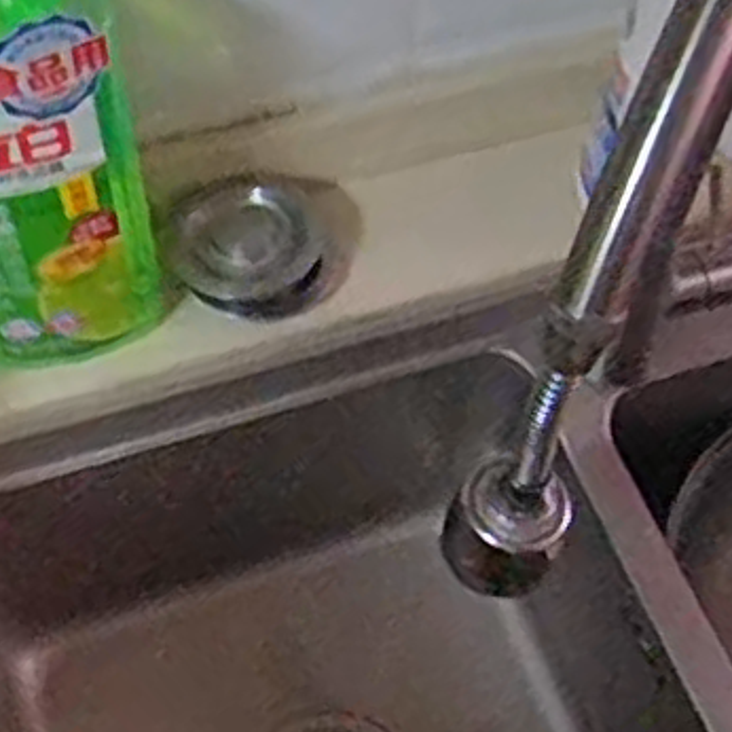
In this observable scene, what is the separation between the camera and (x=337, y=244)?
0.713 m

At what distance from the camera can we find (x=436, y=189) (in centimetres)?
72.6

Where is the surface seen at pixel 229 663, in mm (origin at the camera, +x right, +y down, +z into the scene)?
(-91, 197, 795)

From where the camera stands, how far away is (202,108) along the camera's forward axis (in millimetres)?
677

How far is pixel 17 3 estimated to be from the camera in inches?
19.93

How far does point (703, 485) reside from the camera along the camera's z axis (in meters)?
0.886

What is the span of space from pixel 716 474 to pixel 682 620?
0.265 m

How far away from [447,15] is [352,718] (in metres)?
0.437

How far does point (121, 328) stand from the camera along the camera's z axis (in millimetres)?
637

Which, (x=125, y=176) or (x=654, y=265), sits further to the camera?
(x=654, y=265)

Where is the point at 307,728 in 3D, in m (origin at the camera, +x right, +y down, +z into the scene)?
(-0.038, 0.236, 0.775)

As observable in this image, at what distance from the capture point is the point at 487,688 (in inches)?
31.06

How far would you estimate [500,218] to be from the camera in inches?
28.93

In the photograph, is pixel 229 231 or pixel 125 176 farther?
pixel 229 231

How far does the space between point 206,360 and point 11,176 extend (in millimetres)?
173

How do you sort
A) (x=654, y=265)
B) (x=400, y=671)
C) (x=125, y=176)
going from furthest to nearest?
1. (x=400, y=671)
2. (x=654, y=265)
3. (x=125, y=176)

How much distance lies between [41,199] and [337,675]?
0.395 metres

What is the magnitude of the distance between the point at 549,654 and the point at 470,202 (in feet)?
0.970

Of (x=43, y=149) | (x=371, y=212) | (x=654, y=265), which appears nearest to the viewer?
(x=43, y=149)

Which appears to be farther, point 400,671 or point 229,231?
point 400,671

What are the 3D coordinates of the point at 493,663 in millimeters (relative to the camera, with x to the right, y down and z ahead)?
(85, 197, 795)

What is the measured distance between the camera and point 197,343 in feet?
2.182

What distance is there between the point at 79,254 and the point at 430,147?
0.773 ft
